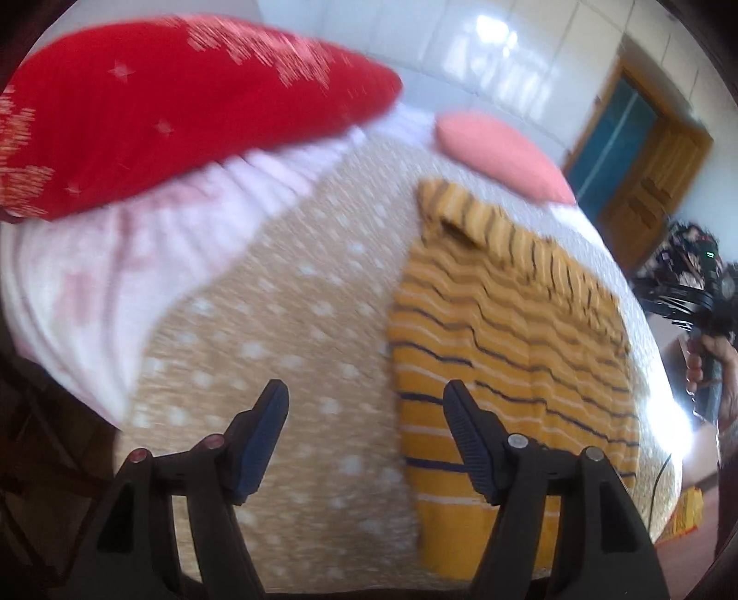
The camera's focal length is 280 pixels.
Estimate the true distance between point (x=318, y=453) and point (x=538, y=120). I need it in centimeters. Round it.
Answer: 248 cm
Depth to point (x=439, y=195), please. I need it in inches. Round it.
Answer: 15 in
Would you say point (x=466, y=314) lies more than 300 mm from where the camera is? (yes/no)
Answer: No
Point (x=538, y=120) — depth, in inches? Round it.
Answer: 60 in
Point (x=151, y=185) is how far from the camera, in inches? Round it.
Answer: 10 in
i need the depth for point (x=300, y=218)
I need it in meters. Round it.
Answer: 0.30 m
